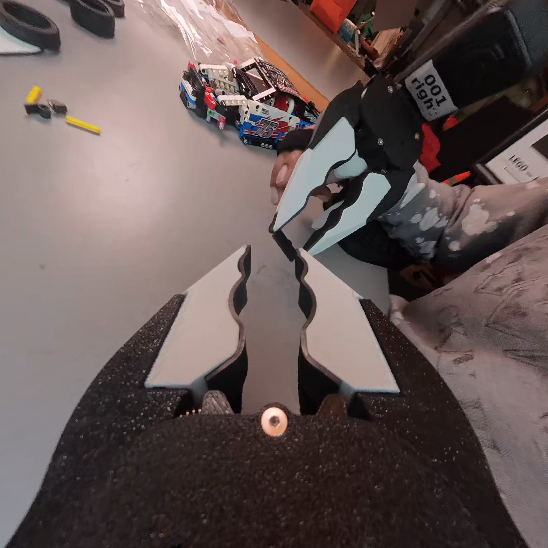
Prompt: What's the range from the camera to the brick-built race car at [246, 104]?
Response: It's about 31.0 cm away.

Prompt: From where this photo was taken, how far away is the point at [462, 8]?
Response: Roughly 418.4 cm.

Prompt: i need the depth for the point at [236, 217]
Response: Depth: 25.1 cm.

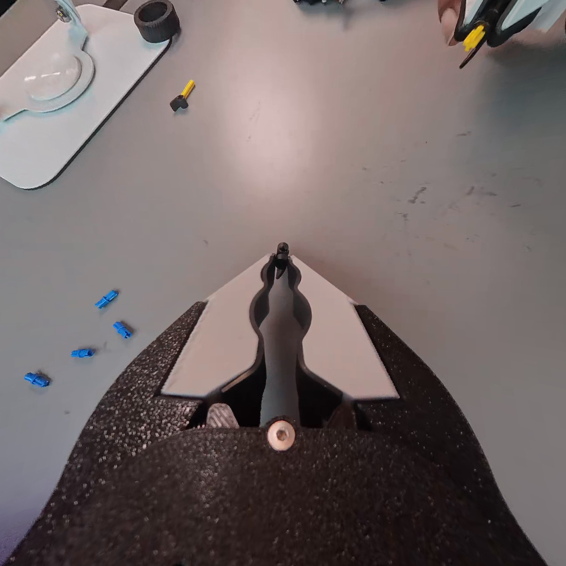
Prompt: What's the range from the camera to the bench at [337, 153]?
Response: It's about 18.7 cm away.

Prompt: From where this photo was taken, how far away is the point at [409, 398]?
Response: Roughly 6.3 cm.

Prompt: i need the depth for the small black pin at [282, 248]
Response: Depth: 15.2 cm.

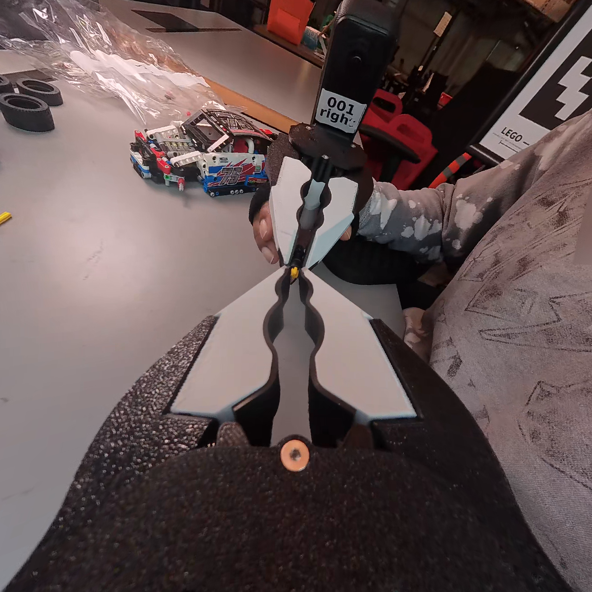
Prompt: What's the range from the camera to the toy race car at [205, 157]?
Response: It's about 31.3 cm away.

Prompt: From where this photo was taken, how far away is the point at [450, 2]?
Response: Roughly 420.1 cm.

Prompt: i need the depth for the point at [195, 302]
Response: Depth: 23.5 cm.

